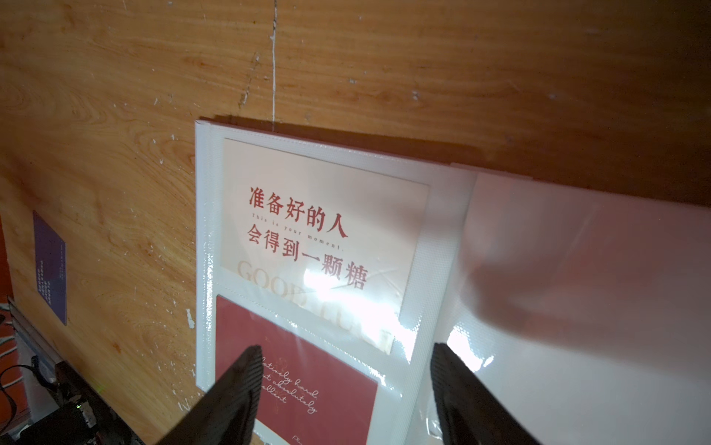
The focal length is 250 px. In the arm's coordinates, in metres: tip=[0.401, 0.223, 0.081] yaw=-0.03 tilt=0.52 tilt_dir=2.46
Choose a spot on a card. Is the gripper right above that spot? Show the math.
Card: at (322, 224)
Where the gripper would land: (387, 300)
Error right in the image ≈ -0.043 m
Error up in the image ≈ 0.037 m
Image right, in the arm's axes = (cos(yaw), sin(yaw)) = (cos(-0.03), sin(-0.03)) = (1.000, -0.030)
Image up, in the arm's axes = (-sin(yaw), cos(yaw)) = (0.030, 1.000)
Move = error right · image right + error up · image up = -0.043 · (1.000, -0.030) + 0.037 · (0.030, 1.000) = (-0.042, 0.038) m
New position = tip + move = (0.401, 0.223) + (-0.042, 0.038) = (0.359, 0.261) m
Distance to move = √((-0.042)² + 0.038²) = 0.057 m
Lined up (within 0.02 m)? 0.057 ≥ 0.02, so no
